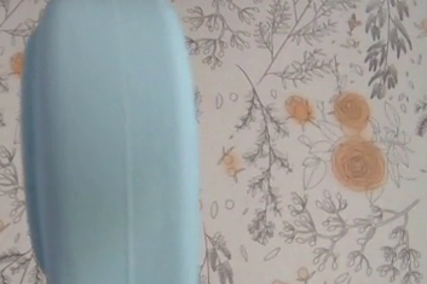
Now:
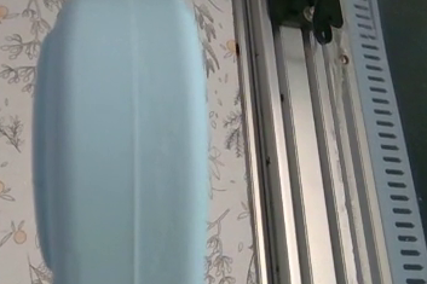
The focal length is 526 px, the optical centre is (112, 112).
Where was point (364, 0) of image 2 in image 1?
out of view
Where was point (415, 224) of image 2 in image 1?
out of view
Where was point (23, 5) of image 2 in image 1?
out of view
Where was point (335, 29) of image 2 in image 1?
out of view
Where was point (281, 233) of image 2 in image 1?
out of view
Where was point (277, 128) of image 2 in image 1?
out of view
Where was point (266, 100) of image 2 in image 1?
out of view
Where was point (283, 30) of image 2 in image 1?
out of view
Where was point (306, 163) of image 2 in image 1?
out of view
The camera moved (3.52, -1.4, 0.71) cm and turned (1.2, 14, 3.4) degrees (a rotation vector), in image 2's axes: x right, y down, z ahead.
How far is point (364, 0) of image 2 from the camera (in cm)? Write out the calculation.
Same point in image 1: out of view, so can't triangulate
Depth by eye ≈ 50.8 cm
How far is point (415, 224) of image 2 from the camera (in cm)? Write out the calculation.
Same point in image 1: out of view, so can't triangulate
Depth by eye ≈ 42.6 cm
